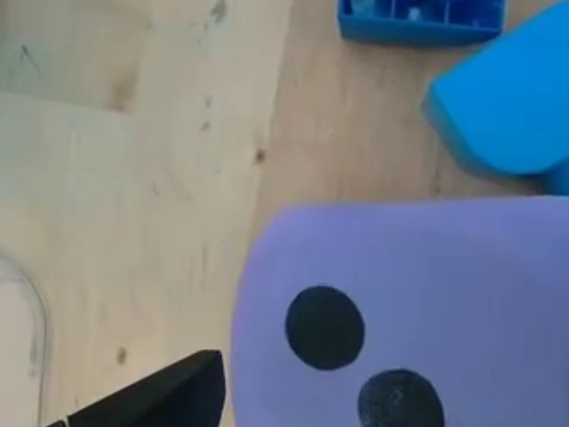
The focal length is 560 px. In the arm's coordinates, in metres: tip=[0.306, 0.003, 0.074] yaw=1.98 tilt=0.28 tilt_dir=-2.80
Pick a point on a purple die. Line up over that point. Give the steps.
Purple die: at (428, 376)
Where the gripper would land: (415, 366)
Offset right in the image ≈ 0.002 m
Offset up in the image ≈ -0.001 m
Image right, in the arm's axes = (cos(yaw), sin(yaw)) = (cos(1.98), sin(1.98)) = (-0.398, 0.917)
Image up, in the arm's axes = (-sin(yaw), cos(yaw)) = (-0.917, -0.398)
Move = offset right · image right + offset up · image up = 0.002 · (-0.398, 0.917) + (-0.001) · (-0.917, -0.398) = (0.000, 0.002) m
New position = tip + move = (0.306, 0.003) + (0.000, 0.002) = (0.306, 0.005) m
Distance to move = √(0.000² + 0.002²) = 0.002 m
Lined up before the move (within 0.02 m)? 0.002 < 0.02, so yes
